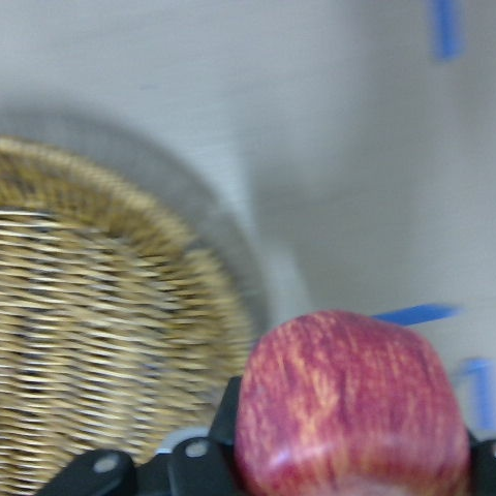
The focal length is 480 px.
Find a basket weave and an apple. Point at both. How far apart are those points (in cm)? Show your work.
Basket weave: at (99, 331), depth ≈ 25.2 cm
Apple: at (350, 412), depth ≈ 10.2 cm
Offset across the image ≈ 11.2 cm
Depth offset = 25.2 − 10.2 = 15.0 cm
Straight-line distance = √(offset across the image² + depth offset²) = √(11.2² + 15.0²) = 18.7 cm
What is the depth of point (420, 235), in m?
0.237
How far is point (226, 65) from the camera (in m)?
0.213
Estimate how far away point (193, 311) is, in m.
0.243
